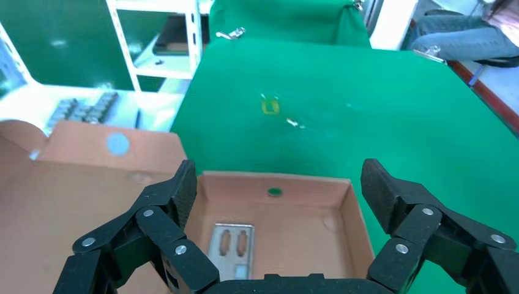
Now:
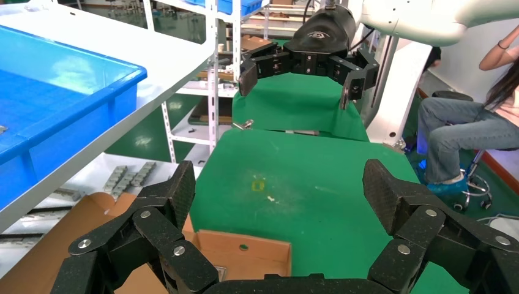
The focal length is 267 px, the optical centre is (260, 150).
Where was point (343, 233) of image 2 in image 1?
[400, 161]
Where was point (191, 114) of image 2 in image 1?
[155, 42]
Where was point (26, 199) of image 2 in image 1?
out of view
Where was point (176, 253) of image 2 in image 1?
on the gripper
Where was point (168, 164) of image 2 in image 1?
[132, 93]
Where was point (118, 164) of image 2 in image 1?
[63, 97]
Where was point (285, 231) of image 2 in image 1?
[324, 165]
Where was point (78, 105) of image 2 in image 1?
out of view
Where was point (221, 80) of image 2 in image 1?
out of view
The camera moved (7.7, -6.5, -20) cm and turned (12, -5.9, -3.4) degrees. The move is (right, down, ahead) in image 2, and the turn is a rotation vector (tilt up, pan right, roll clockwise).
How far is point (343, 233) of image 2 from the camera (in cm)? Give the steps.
In image 1: (400, 161)
Lens distortion: small
Without the rotation = (400, 161) rotated by (-12, 5.9, 3.4) degrees = (440, 231)
Shift in x = 440 - 343 = 97 px
Pixels from centre = 440 - 260 = 180 px
Depth = (focal length · move right - pixels from centre · move ahead) / shift = (267 · 7.7 - 180 · (-20)) / 97 = (2055.9 - (-3600)) / 97 = 5655.9 / 97 = 58.3 cm
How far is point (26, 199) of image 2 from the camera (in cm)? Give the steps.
In image 1: out of view, so can't triangulate
Depth ≈ 25.3 cm
